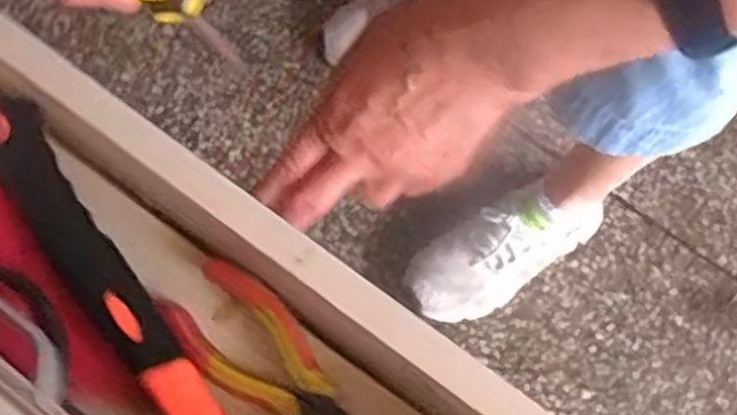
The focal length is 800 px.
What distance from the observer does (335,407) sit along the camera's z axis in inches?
16.31

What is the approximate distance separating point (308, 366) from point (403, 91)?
150 mm

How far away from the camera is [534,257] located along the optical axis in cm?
96.3

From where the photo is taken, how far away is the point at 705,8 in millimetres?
336

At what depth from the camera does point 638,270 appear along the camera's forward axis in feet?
3.339

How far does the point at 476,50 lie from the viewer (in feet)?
1.232

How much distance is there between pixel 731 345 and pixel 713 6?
76.0 cm

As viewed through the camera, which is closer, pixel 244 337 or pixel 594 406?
pixel 244 337

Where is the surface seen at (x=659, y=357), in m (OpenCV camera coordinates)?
(0.351, 0.183, 0.972)

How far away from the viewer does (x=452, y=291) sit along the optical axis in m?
0.949

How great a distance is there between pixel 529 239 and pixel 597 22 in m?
0.612

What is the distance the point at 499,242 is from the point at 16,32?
613 millimetres

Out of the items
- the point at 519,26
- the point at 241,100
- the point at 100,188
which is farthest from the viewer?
the point at 241,100

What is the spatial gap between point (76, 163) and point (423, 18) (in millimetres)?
206

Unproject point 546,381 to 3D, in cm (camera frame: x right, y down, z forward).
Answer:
(21.2, 20.8, 95.6)

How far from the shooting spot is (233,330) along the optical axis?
426 millimetres

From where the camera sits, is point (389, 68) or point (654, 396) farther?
point (654, 396)

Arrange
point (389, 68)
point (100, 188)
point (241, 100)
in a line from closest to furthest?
1. point (389, 68)
2. point (100, 188)
3. point (241, 100)

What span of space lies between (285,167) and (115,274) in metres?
0.110

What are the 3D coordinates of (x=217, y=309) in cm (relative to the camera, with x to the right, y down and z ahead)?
(-8.2, 5.5, 42.8)

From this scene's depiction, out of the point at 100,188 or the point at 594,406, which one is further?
the point at 594,406

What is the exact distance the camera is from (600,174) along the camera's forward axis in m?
0.882

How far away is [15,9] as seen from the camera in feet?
3.575
